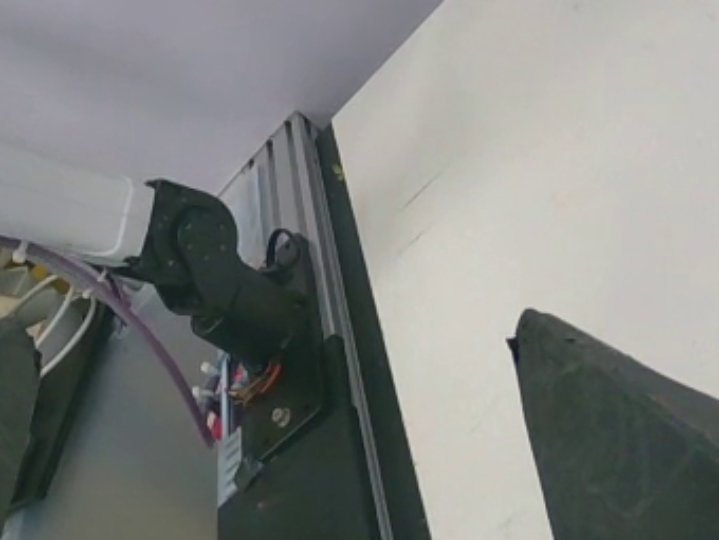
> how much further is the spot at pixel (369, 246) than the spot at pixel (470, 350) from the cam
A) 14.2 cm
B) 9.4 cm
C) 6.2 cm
A
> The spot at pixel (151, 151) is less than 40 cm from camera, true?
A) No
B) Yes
A
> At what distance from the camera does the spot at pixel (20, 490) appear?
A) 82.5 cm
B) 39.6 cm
A
